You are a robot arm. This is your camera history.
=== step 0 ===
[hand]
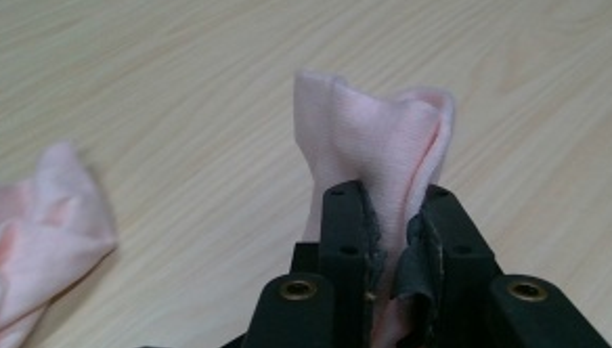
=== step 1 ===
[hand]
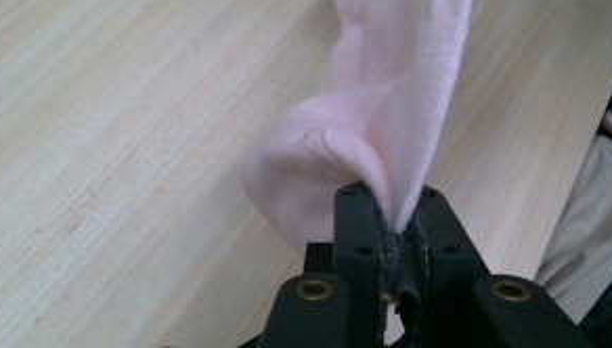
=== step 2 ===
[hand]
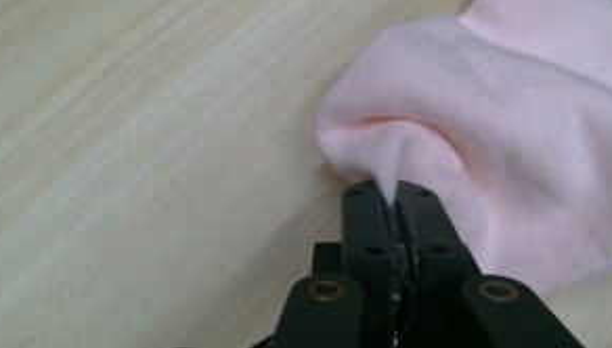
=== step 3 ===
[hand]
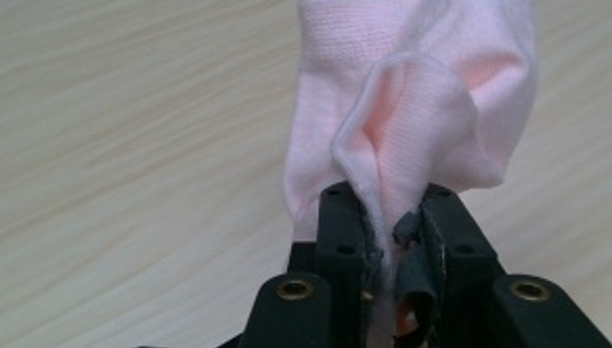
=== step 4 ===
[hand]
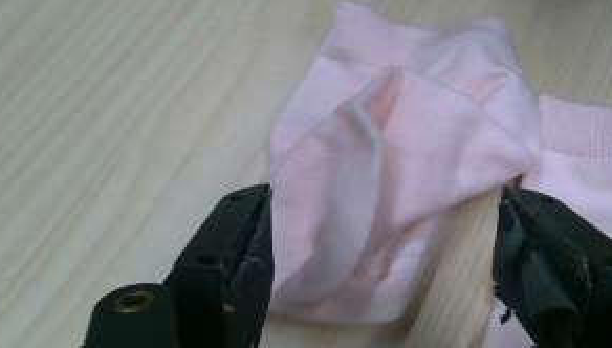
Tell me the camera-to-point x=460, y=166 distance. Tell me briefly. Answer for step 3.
The depth is 10.7cm.
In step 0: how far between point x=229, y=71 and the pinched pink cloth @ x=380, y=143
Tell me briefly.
21.8cm
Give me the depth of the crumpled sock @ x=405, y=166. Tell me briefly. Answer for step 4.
10.2cm.
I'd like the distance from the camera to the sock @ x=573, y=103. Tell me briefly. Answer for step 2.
8.5cm from the camera.
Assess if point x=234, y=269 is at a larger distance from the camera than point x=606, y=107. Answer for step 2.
yes
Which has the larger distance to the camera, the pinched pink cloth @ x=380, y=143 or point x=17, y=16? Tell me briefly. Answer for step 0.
That would be point x=17, y=16.
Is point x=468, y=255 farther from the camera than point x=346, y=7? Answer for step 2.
no
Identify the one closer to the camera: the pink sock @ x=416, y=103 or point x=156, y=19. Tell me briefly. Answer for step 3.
the pink sock @ x=416, y=103
